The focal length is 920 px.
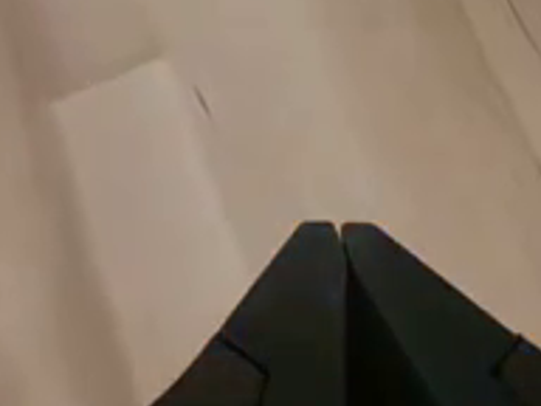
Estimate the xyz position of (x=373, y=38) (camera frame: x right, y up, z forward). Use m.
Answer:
(0.033, 0.053, 0.286)

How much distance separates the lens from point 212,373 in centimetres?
7.0

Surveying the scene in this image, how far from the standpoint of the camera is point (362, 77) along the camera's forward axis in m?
0.283

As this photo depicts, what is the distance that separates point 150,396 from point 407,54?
12.8cm

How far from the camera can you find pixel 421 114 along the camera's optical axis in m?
0.279

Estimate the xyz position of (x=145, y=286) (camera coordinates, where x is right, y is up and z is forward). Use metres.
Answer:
(-0.037, -0.024, 0.275)

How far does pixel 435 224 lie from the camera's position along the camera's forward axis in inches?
10.68

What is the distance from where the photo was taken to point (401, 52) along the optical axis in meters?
0.284

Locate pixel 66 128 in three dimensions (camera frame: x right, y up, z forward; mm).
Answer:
(-65, 24, 288)

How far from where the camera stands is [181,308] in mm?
272

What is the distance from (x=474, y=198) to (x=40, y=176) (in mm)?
133

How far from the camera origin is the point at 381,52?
0.284 m

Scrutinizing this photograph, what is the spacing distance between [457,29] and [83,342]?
14.9 cm

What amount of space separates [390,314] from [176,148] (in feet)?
0.680

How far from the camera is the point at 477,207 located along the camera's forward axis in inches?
10.69

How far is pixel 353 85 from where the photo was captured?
28.3cm
